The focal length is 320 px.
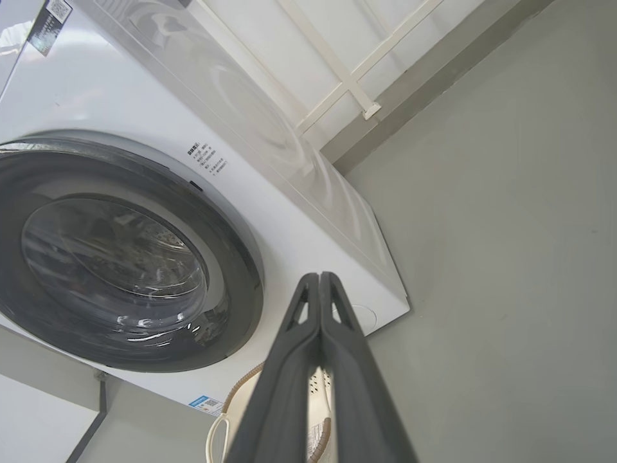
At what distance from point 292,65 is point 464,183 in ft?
2.11

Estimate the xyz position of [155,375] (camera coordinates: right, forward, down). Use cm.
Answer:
(-31.4, 64.4, 29.6)

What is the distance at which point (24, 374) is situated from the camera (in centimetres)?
128.7

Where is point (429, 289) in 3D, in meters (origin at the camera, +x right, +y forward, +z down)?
(0.228, 0.591, 0.108)

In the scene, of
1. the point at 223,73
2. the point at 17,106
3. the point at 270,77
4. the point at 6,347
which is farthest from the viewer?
the point at 6,347

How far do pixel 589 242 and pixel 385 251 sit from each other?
0.32 m

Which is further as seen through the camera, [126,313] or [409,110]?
[409,110]

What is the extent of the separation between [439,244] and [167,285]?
526 mm

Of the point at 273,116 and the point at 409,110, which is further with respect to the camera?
the point at 409,110

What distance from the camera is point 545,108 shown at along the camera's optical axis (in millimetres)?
659

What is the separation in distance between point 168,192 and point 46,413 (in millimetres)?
1569

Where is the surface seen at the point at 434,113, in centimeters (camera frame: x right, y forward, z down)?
(40.9, 101.6, -38.4)

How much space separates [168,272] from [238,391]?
0.911 feet

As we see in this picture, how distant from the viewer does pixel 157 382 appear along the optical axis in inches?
25.98

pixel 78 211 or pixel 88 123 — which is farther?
pixel 78 211

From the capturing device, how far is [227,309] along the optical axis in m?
0.49

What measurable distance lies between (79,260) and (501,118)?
93.4 centimetres

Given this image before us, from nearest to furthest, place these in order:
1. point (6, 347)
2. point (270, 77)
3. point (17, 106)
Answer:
1. point (17, 106)
2. point (270, 77)
3. point (6, 347)

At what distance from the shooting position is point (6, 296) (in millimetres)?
480

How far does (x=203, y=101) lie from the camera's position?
398 millimetres

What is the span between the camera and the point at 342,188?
0.69m

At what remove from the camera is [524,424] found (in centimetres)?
36.3

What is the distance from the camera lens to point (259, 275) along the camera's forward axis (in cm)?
45.6
